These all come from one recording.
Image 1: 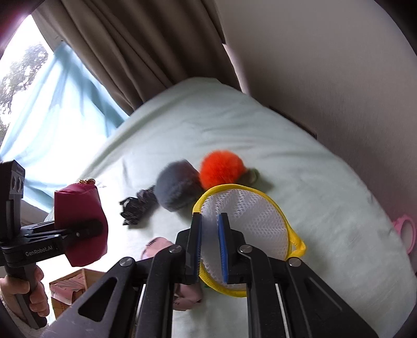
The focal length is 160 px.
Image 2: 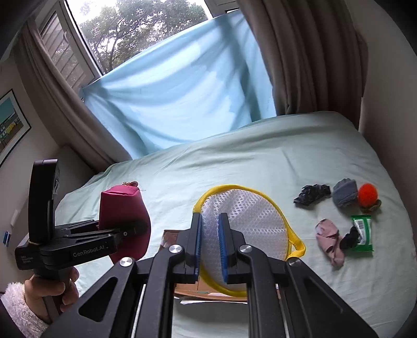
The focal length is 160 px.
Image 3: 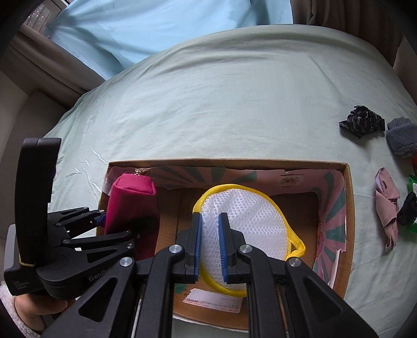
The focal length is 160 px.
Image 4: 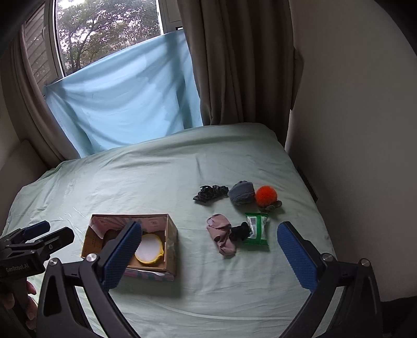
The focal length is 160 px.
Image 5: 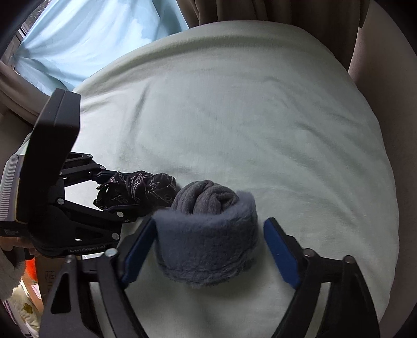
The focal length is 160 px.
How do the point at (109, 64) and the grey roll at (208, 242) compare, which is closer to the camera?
grey roll at (208, 242)
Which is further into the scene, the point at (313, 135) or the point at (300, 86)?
point at (300, 86)
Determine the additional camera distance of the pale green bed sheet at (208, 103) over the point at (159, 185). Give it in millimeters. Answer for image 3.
52
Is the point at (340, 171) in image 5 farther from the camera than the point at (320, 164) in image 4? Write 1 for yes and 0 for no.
0
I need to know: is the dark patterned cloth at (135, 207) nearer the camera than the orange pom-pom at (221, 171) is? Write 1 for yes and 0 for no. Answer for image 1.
0
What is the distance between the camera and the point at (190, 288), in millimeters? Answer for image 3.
164
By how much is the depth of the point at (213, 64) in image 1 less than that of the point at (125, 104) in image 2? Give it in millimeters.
337
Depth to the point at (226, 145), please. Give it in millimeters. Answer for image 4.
734
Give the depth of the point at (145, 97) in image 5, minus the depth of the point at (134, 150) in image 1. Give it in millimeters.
-208
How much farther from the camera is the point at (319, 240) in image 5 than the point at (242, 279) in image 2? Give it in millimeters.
51
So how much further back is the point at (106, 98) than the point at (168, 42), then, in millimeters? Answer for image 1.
174
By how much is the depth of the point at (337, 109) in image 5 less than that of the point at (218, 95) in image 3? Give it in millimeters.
156
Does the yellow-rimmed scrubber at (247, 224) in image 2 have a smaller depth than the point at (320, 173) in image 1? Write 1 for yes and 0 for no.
1
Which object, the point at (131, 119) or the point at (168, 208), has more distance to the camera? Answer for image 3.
point at (131, 119)
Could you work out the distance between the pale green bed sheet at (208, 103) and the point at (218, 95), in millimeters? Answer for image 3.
29
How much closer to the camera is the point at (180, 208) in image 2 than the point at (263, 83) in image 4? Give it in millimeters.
157
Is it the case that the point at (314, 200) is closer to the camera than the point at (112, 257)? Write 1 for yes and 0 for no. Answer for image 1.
1
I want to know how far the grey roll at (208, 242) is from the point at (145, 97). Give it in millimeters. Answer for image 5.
273
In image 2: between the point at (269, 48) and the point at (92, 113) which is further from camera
point at (92, 113)
